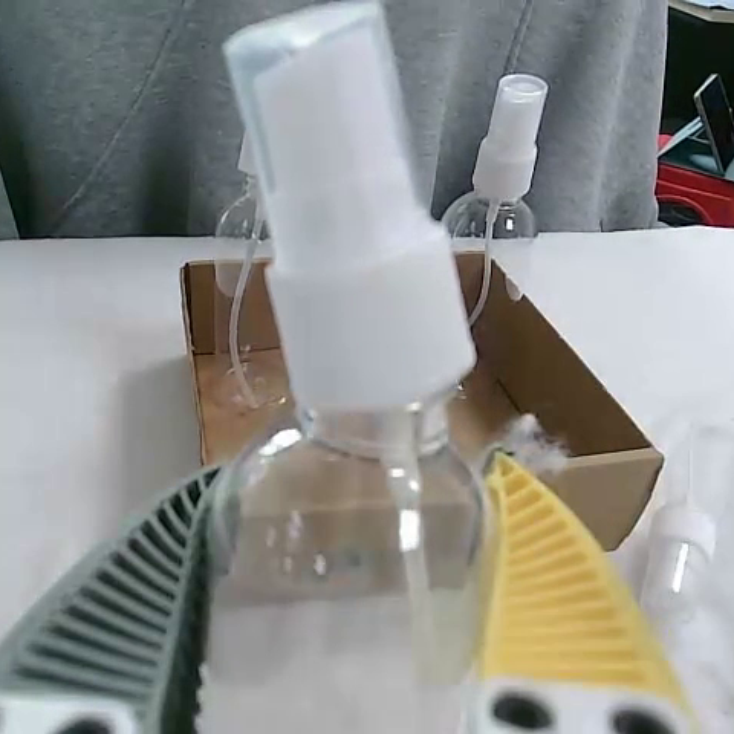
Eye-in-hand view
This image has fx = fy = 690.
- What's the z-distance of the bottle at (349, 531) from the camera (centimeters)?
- 9.6 centimeters
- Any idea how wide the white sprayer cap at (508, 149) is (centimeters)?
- 1.9 centimeters
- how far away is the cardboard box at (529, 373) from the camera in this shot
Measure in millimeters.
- 335 millimeters
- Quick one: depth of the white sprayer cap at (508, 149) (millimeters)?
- 267 millimeters
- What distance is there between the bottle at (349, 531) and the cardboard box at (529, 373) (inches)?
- 10.2 inches
